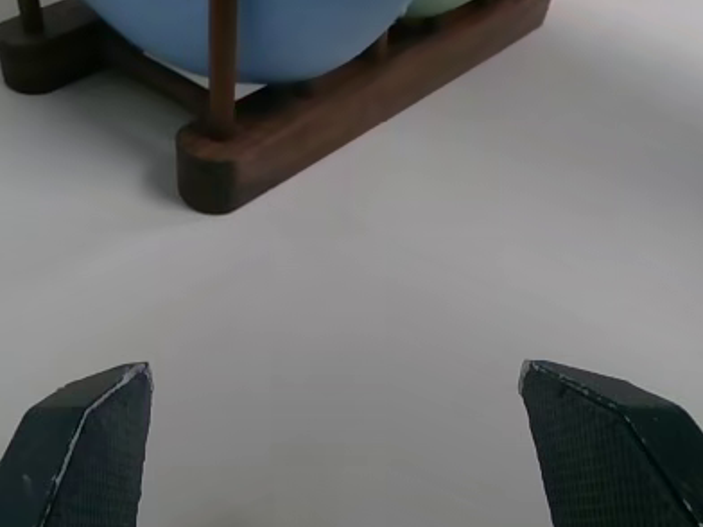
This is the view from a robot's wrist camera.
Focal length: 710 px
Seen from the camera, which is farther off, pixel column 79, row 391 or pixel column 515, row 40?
pixel column 515, row 40
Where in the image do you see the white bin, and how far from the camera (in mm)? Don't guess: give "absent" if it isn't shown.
absent
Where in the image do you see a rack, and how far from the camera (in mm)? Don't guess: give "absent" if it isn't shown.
column 291, row 117, 237 mm
